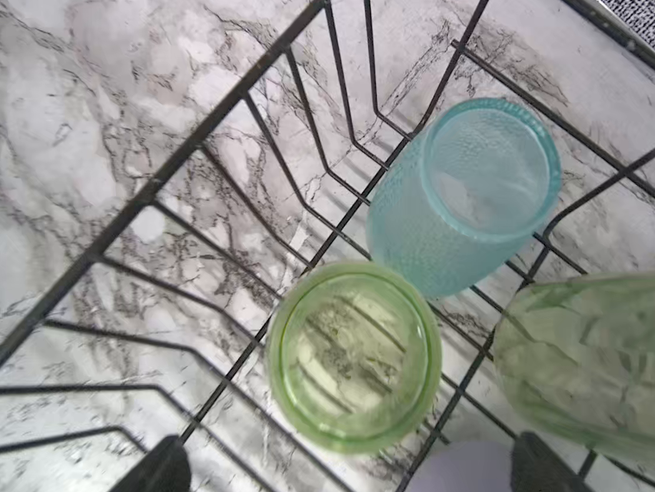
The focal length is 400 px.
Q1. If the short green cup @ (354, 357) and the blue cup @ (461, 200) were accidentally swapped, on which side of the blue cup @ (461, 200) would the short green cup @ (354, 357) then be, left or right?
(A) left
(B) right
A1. (B)

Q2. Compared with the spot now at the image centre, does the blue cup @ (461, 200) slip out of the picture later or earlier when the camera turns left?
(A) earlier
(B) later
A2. (A)

